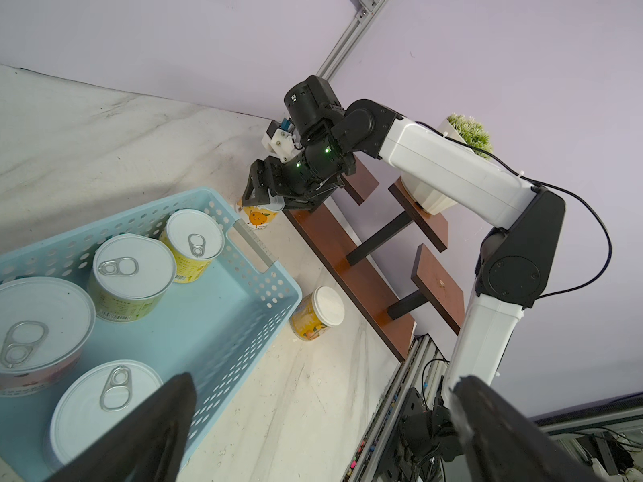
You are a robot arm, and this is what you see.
Q: Farther one, the spot at column 222, row 271 or the spot at column 418, row 176?
A: the spot at column 222, row 271
Q: What's the distance from my viewpoint to the spot at column 132, row 260?
A: 0.297 m
Q: Which one's nearer, the spot at column 197, row 415 or the spot at column 66, row 105?
A: the spot at column 197, row 415
Q: is the camera less than 0.7 m away from the spot at column 107, row 75
(yes/no)
A: yes
Q: Give the depth of the spot at column 154, row 357 relative to the camera.
A: 0.318 m
Q: distance the spot at column 197, row 415 and the spot at column 107, row 75
A: 0.519 m
